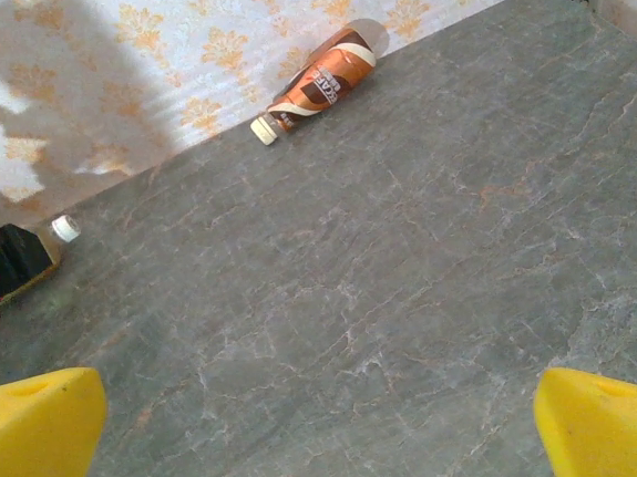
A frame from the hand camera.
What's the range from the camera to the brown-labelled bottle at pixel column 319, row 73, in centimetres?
48.6 cm, roughly.
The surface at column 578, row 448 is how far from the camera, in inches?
Somewhere near 3.2 in.
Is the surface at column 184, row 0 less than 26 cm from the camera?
No
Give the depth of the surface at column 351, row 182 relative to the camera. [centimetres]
The surface at column 351, row 182 sits about 44.8 cm away.
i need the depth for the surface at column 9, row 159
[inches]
Roughly 21.7 in.
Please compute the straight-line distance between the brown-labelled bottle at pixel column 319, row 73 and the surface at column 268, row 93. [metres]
Estimated: 0.098 m.
